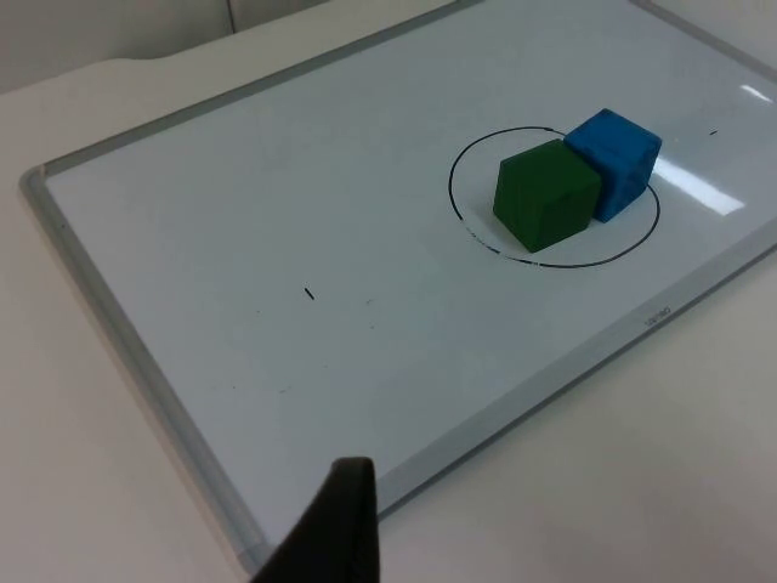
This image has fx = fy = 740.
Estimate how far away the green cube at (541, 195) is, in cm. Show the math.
True span ≈ 7.1 cm
Edges: (498, 217), (592, 170)
Apparent span = √((592 - 498)² + (217 - 170)²) = 105 px
Distance = focal length × true span / apparent span = 740 × 7.1 / 105 = 50.0 cm
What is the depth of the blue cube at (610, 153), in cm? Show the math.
True span ≈ 6.6 cm
Edges: (587, 120), (639, 195)
Apparent span = √((639 - 587)² + (195 - 120)²) = 91 px
Distance = focal length × true span / apparent span = 740 × 6.6 / 91 = 53.7 cm
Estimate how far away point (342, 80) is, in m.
0.66
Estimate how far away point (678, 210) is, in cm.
54.5
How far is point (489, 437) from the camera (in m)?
0.43
